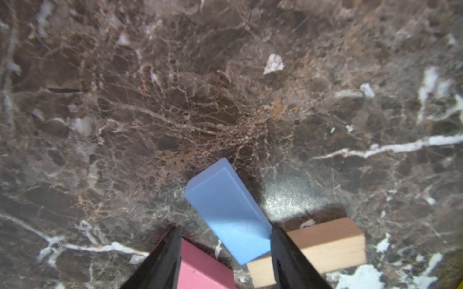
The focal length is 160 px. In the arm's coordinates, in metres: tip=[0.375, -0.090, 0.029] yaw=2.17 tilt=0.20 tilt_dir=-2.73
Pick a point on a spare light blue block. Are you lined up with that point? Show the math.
Spare light blue block: pixel (225, 210)
Going straight down, the gripper lands at: (226, 234)
Error right in the picture ≈ -0.001 m
Error up in the picture ≈ 0.015 m
Picture right, in the arm's axes = (cos(yaw), sin(yaw)) = (cos(2.17), sin(2.17)) = (-0.564, 0.826)
Picture up, in the arm's axes = (-sin(yaw), cos(yaw)) = (-0.826, -0.564)
Move = error right × picture right + error up × picture up = -0.001 × (-0.564, 0.826) + 0.015 × (-0.826, -0.564) = (-0.012, -0.009) m
Goal = tip + move = (0.375, -0.090) + (-0.012, -0.009) = (0.363, -0.099) m
Distance to move = √((-0.012)² + (-0.009)²) = 0.015 m
Lined up (within 0.02 m)? 0.015 < 0.02, so yes
